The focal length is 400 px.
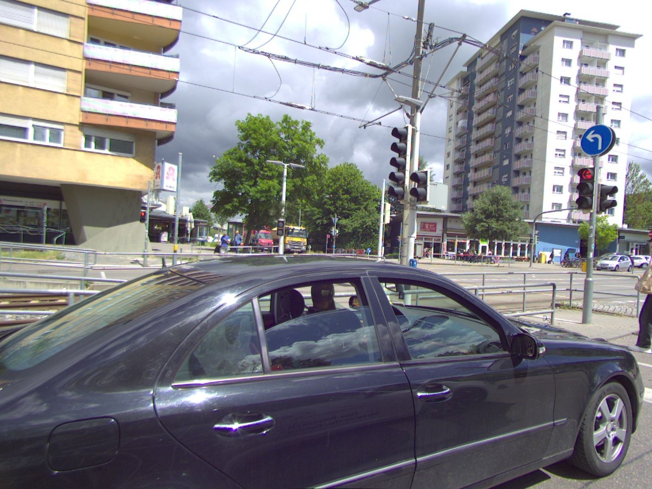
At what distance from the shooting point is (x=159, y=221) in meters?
54.6

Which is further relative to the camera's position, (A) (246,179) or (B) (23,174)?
(A) (246,179)

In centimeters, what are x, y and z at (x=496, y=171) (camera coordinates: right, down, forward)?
(3155, -1291, 7306)

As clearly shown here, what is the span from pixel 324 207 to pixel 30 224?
144 feet

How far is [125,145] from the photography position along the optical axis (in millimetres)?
24199

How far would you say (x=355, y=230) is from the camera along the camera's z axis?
59.5 meters

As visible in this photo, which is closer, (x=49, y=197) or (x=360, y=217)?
(x=49, y=197)

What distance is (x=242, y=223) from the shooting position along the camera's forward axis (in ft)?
103

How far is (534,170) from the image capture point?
6436cm

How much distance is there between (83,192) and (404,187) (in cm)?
2231

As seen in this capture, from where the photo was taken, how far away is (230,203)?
29.9 metres

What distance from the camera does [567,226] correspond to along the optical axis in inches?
2342

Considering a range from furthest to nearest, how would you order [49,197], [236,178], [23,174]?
[236,178] → [49,197] → [23,174]

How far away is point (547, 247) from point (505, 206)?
53.8ft

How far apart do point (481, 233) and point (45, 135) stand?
43736 millimetres

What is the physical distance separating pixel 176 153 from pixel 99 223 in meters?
12.8

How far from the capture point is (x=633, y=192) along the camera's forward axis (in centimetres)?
7744

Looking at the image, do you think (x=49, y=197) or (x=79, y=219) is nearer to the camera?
(x=79, y=219)

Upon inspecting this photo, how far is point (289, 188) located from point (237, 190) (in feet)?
15.8

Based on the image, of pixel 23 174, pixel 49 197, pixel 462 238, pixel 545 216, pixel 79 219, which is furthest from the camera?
pixel 545 216

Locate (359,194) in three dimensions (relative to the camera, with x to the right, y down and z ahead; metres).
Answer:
(5.28, -7.50, 62.88)

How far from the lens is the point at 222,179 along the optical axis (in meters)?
31.6

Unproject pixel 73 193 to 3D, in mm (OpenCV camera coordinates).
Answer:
(-14296, -2758, 23313)
